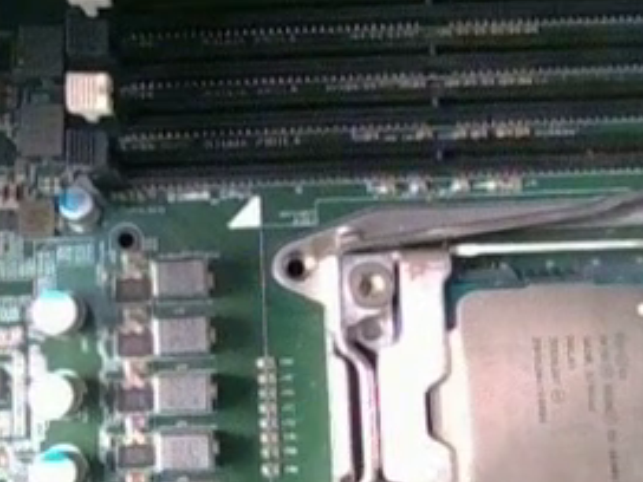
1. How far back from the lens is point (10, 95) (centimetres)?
17.9cm
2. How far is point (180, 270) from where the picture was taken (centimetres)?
16.9cm
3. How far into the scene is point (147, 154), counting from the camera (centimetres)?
17.6cm
